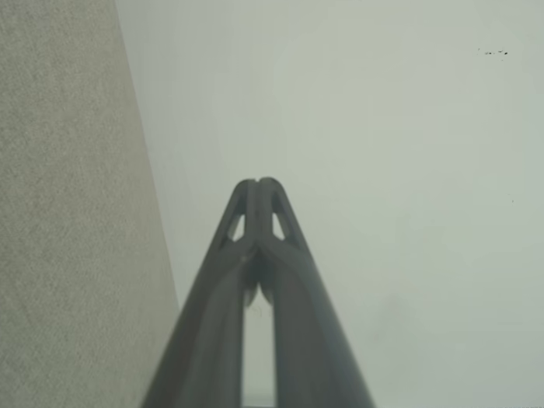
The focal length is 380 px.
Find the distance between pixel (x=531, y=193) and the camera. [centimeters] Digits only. 69.1
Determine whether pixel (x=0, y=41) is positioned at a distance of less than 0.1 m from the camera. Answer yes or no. no
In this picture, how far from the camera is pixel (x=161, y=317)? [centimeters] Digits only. 44.8
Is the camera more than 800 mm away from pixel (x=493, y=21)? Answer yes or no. no
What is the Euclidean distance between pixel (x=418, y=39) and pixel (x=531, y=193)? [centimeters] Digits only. 37.8
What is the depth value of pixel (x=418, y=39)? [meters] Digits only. 0.537
